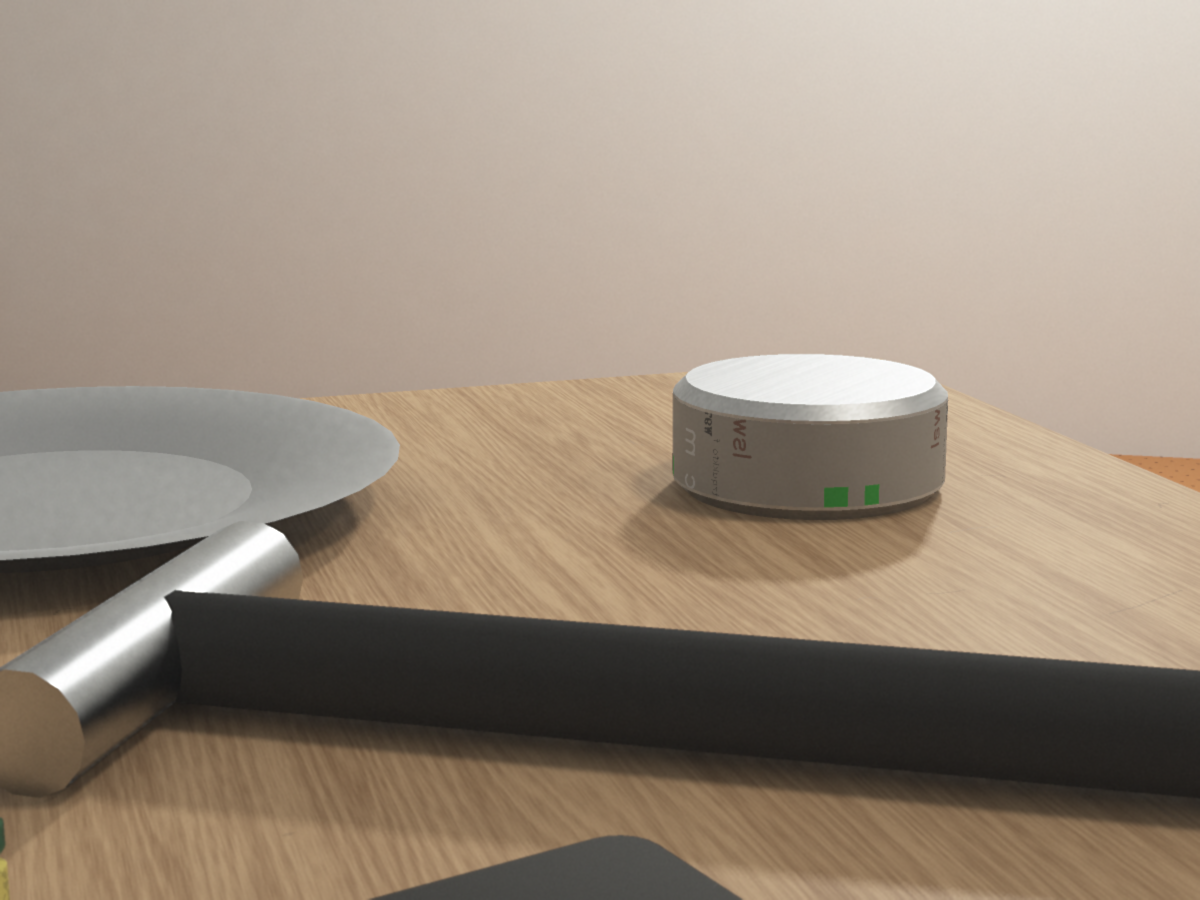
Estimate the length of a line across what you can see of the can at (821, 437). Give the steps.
Physical size ~ 8.3 cm
Endpoints: (672, 437), (946, 437)
Apparent size = 946 - 672 = 274 px
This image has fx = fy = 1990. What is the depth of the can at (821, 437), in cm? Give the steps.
Distance = focal length * physical size / apparent size = 1990 * 8.3 / 274 = 60.3 cm
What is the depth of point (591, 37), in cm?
358.9
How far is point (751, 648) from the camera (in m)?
0.404
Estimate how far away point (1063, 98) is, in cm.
342.7
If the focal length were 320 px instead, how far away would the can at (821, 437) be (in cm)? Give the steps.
Distance = focal length * physical size / apparent size = 320 * 8.3 / 274 = 9.7 cm
